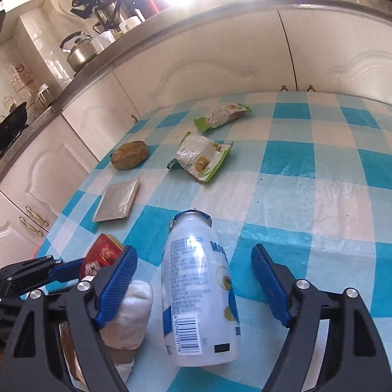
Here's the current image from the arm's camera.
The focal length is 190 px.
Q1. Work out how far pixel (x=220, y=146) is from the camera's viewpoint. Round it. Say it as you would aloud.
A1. Twenty-one centimetres.

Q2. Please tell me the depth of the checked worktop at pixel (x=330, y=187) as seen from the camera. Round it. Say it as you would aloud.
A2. Thirteen centimetres.

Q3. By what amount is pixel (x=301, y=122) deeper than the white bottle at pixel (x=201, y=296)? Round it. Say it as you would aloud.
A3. Twelve centimetres.

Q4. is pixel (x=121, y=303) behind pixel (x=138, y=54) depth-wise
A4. No.

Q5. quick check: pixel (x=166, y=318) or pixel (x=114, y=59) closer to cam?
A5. Pixel (x=166, y=318).

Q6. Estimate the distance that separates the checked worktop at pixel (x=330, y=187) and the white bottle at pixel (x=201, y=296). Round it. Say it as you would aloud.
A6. Fourteen centimetres.

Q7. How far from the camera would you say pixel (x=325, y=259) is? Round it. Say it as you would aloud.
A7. Ten centimetres.

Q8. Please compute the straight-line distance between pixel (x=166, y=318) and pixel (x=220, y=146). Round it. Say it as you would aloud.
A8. Eighteen centimetres.

